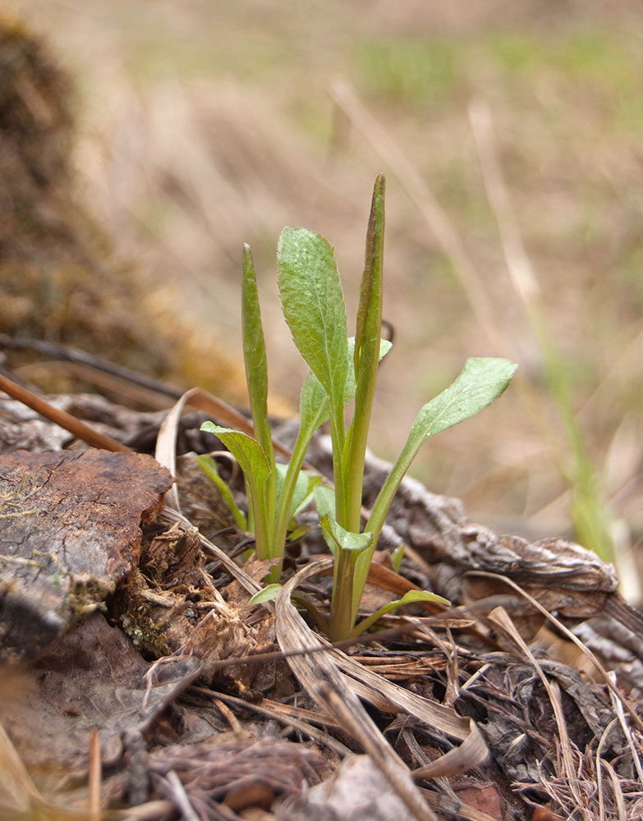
I need to know which of the surface at 408,499 and the pointed green leaf near 254,355 is farther from the camera. Answer in JSON.

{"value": "surface at 408,499"}

I need to know which of the surface at 167,568 and the surface at 207,478 is farther from the camera. Answer in JSON.

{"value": "surface at 207,478"}

Using depth, how far is the rosette of leaves near 328,405 from the pointed green leaf near 254,355? Answer in cm. Answer in JSON.

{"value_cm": 1.6}

What distance separates the small seedling leaf near 254,483 from the camera? Answer in cm. Answer in JSON.

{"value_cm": 16.6}

What's the camera's distance to the rosette of leaves near 328,405? Answer in cm. Answer in JSON.

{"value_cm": 16.9}

The surface at 167,568 to the small seedling leaf near 254,483, how far? Answer in cm. Answer in JSON.

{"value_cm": 2.1}

